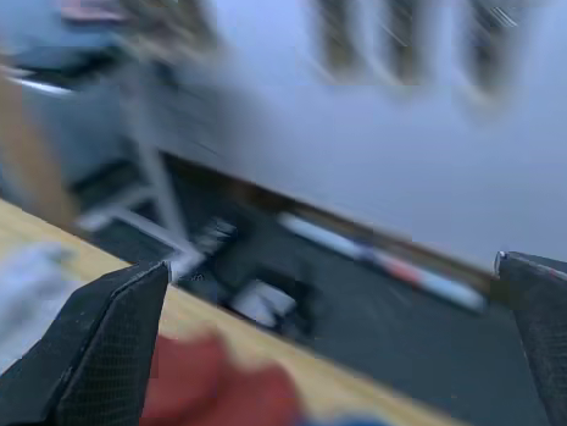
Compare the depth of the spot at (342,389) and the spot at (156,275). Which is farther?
spot at (342,389)
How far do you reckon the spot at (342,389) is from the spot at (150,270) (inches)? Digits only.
8.9
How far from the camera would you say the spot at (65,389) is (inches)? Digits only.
2.4
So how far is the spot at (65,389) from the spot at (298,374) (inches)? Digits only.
10.2
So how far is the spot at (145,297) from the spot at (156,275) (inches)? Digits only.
0.3
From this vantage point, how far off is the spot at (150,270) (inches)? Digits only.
3.8
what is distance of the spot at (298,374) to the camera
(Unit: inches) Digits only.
11.9
